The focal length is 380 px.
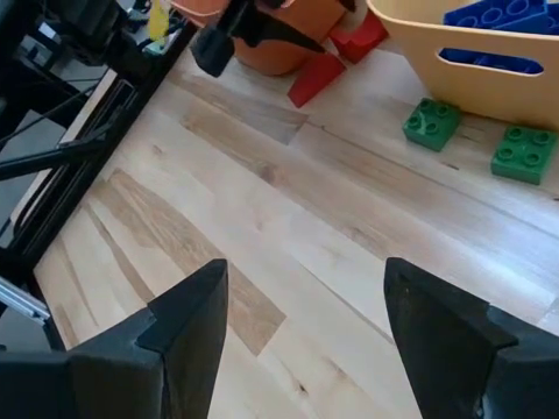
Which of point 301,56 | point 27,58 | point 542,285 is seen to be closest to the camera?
point 542,285

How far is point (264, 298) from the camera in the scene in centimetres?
35.2

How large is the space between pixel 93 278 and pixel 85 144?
20.3 cm

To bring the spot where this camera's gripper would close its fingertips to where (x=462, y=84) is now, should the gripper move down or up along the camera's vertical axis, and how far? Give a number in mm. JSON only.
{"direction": "up", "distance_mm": 106}

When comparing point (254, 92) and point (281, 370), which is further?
point (254, 92)

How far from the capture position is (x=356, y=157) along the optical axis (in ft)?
1.164

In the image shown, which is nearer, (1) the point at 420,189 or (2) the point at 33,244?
(1) the point at 420,189

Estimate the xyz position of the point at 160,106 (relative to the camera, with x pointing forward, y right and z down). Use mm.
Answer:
(565, -181, -156)

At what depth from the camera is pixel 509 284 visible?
10.16 inches

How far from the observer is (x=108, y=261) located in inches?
19.56

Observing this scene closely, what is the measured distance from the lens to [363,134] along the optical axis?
1.182 feet

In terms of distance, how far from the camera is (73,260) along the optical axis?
0.541 metres

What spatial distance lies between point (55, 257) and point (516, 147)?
0.608 meters

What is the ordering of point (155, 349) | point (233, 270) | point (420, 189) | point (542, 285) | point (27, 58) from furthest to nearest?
point (27, 58), point (233, 270), point (420, 189), point (542, 285), point (155, 349)

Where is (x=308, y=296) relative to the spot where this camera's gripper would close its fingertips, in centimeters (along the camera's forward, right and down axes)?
(22.1, 1.8, 5.6)

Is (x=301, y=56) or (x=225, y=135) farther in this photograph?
(x=225, y=135)

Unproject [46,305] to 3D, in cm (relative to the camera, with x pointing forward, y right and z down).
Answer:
(53.9, -34.3, 14.1)

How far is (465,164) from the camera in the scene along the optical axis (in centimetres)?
30.2

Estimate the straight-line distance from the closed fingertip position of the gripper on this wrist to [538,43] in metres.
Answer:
0.171

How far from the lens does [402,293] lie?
92mm

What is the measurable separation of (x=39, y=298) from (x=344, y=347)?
0.490 meters

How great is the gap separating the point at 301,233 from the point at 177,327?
0.294 m

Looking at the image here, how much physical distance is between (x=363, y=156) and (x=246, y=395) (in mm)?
238

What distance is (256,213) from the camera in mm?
394

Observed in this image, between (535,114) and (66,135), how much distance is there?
27.98 inches

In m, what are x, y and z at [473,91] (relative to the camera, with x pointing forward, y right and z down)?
(0.268, 0.135, -0.083)

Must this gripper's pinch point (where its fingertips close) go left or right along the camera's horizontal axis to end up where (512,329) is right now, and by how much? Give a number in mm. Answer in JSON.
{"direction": "right", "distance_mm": 34}
